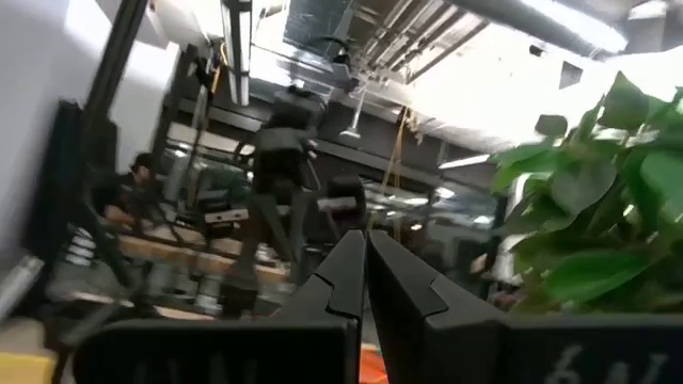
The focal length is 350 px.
The point at <372, 65> and the point at <678, 285> differ in depth, and the closer of them is the point at <678, 285>.
Between the point at <298, 205> and the point at <332, 40>, the one that lies farther from the camera is the point at <332, 40>.
Relative to the camera, the point at <130, 239> sits at a depth of 1.64 metres.
The point at <639, 22> lies at roughly 2.11 metres from the camera.
In camera coordinates, the point at <640, 253> has a depth of 0.15 metres.
The distance separating the point at <332, 40> and the point at <298, 205> is roughly 3.18 metres.
The actual distance between the point at <640, 253> and the point at <372, 65> is close to 3.88 metres.
